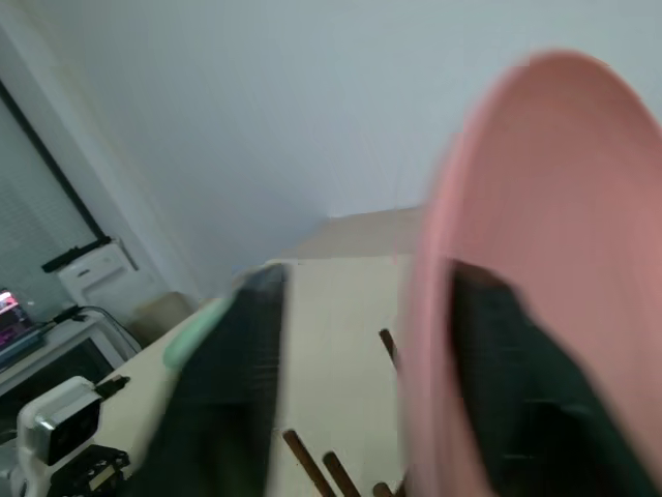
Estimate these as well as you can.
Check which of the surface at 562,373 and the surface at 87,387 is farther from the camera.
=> the surface at 87,387
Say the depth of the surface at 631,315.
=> 0.158 m
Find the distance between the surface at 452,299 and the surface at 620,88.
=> 0.124 m
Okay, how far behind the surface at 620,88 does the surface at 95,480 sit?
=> 0.147 m
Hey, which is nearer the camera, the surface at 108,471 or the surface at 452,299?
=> the surface at 452,299
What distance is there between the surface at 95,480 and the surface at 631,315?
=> 0.347 m
